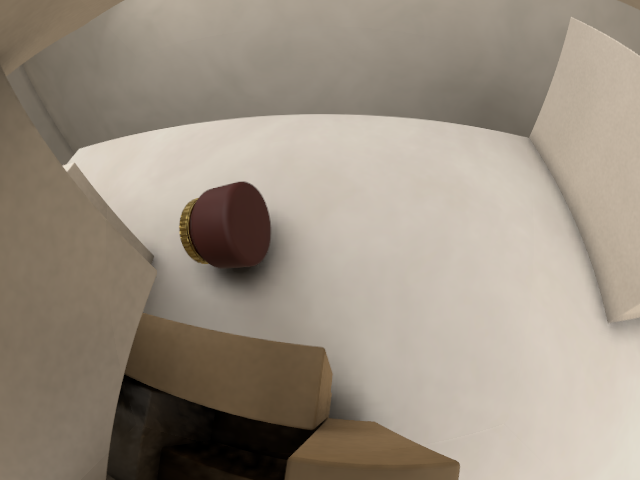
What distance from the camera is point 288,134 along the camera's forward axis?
0.567m

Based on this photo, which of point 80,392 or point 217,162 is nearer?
point 80,392

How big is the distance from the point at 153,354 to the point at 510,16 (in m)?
1.513

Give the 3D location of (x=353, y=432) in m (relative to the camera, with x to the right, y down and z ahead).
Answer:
(0.019, 0.112, 0.130)

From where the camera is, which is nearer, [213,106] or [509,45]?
[509,45]

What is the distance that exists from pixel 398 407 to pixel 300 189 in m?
0.366

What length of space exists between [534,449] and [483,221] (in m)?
0.360

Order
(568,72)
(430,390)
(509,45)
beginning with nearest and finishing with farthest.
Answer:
(430,390) < (568,72) < (509,45)

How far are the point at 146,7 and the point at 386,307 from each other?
1632 mm

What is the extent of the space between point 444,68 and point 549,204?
950 mm

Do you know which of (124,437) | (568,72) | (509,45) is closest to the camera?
(124,437)

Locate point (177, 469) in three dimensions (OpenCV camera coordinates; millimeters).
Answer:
(-113, 182, 140)

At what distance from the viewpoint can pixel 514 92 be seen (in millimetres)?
990

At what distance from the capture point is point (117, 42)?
36.78 inches

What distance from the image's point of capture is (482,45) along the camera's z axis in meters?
0.852

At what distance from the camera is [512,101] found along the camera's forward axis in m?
1.034

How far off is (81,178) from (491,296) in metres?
0.568

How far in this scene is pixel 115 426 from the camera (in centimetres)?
13.4

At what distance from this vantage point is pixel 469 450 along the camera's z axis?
0.217 m

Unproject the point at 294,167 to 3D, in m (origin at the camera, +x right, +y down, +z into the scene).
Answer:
(-0.048, -0.137, 0.499)

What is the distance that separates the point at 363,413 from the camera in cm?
26.3

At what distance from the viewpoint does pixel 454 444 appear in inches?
8.87
